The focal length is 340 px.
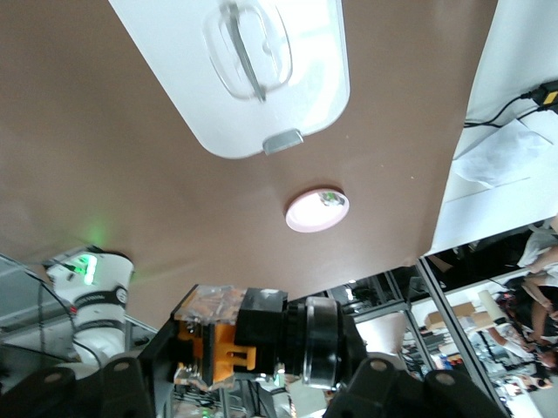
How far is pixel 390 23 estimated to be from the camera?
57.1 centimetres

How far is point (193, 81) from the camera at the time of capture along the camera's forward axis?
42.1 cm

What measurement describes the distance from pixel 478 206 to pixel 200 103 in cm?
110.6

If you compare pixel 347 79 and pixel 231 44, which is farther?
pixel 347 79

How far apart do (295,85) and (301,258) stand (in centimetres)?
80.1

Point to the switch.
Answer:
[547, 94]

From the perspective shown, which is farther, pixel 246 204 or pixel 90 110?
pixel 246 204

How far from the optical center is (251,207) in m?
0.90

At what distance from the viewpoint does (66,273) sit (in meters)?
0.91

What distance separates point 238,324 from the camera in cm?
12.7

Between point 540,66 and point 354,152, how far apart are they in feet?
1.44

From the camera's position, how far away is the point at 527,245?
2.15 meters

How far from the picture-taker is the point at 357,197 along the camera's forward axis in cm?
96.4

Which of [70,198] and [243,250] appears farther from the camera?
[243,250]

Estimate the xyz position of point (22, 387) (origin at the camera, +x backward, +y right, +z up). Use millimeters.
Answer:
(-99, -76, -51)

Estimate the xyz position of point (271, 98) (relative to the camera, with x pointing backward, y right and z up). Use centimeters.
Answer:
(-46.5, -1.4, 15.7)

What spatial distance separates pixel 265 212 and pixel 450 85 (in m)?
0.53

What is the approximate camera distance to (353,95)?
67.6cm
